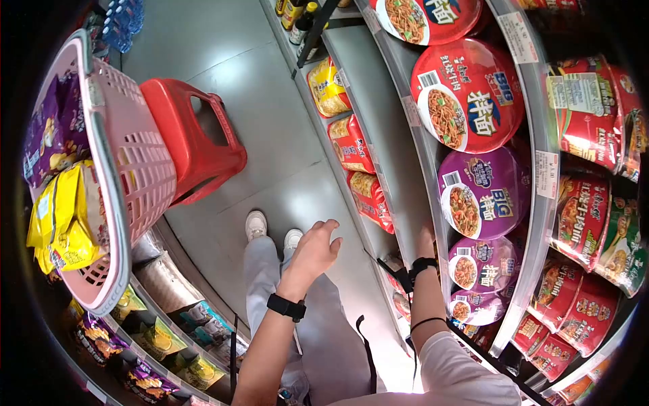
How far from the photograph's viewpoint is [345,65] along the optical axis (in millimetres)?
442

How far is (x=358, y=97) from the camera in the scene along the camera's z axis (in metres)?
0.478

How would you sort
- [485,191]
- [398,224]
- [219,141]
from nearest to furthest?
[485,191] < [398,224] < [219,141]

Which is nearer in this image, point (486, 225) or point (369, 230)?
point (486, 225)

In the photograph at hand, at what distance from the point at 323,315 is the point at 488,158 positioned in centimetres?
51.7

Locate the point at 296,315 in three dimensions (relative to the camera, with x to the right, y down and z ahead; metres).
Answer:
(-0.057, 0.164, 0.258)

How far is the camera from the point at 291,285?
27.4cm

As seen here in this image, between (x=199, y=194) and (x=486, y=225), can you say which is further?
(x=199, y=194)

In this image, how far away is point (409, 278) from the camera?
43.3cm

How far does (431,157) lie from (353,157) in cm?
33.7

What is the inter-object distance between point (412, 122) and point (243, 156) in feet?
2.178

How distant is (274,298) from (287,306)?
32 millimetres

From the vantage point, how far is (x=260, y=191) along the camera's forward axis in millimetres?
865

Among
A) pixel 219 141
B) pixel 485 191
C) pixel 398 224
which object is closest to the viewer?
pixel 485 191

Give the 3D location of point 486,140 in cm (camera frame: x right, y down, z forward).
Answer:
(23.6, -9.3, 25.7)

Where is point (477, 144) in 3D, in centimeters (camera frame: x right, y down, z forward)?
(22.6, -8.8, 27.3)

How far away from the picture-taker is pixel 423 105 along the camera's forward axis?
295mm

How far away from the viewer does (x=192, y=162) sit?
363 mm

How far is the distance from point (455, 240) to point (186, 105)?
0.703 m

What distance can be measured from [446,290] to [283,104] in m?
0.936

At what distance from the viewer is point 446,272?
447 millimetres

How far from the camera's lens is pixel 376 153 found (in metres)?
0.531

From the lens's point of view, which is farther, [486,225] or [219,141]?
[219,141]
